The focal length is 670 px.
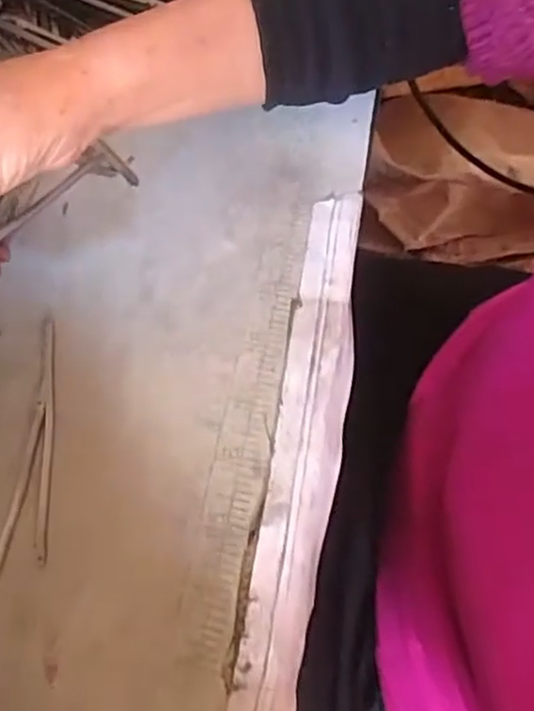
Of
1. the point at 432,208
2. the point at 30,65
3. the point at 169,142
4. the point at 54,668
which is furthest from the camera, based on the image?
the point at 432,208

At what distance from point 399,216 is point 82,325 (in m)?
0.361

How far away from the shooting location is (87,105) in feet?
0.794

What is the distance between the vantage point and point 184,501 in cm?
27.8

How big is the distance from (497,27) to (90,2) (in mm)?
213

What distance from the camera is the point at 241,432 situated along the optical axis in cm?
28.7

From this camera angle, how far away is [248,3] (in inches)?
10.42

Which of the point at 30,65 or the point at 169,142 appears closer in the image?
the point at 30,65

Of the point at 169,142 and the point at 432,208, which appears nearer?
the point at 169,142

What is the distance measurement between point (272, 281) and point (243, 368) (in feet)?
0.142

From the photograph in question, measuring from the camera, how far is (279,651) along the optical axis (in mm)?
259

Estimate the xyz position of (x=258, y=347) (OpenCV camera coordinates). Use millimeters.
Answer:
(-5, -6, 299)

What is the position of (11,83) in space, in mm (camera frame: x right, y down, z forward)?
(-94, -101, 226)

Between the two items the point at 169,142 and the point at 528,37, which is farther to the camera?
the point at 169,142

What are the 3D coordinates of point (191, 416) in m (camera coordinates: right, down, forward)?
(-0.033, 0.023, 0.288)

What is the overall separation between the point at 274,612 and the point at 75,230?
0.183 meters

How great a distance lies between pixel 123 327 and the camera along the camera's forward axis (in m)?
0.297

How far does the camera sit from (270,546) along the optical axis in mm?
266

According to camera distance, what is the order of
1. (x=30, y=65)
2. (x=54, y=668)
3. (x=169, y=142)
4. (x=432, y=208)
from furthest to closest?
1. (x=432, y=208)
2. (x=169, y=142)
3. (x=54, y=668)
4. (x=30, y=65)

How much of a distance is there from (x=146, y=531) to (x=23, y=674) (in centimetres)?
6.4

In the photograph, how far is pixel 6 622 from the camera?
26.0cm

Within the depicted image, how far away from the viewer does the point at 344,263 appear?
0.312m

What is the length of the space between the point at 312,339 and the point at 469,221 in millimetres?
406
